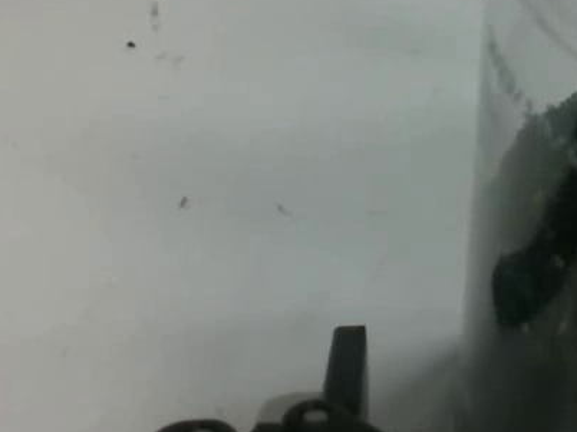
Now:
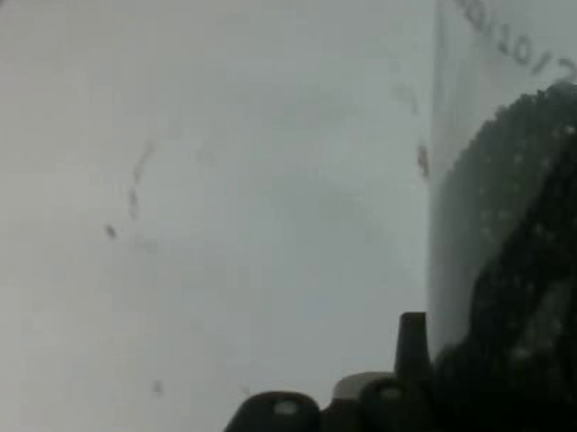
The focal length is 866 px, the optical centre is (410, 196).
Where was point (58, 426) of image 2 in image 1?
[77, 244]
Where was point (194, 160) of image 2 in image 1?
out of view
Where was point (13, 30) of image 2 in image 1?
out of view
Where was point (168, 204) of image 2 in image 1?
[193, 17]
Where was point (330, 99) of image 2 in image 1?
out of view
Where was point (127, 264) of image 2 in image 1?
[149, 80]
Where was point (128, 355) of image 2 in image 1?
[152, 173]
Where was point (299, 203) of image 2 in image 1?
[337, 17]
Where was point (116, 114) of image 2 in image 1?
out of view
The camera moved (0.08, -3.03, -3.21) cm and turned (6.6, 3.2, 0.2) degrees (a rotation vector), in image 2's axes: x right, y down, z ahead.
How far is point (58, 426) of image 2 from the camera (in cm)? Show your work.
In image 1: (77, 244)
Lens distortion: small
Without the rotation = (77, 244) rotated by (-6.6, -3.2, -0.2) degrees = (16, 349)
Shift in y = 349 - 426 = -77 px
Pixels from centre = 349 - 196 = 153 px
Depth = (focal length · move down - pixels from centre · move ahead) / shift = (866 · (-3.03) - 153 · (-3.21)) / (-77) = (-2623.98 - (-491.13)) / (-77) = -2132.85 / (-77) = 27.7 cm
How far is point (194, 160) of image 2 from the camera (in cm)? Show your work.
In image 1: out of view, so can't triangulate
Depth ≈ 35.2 cm
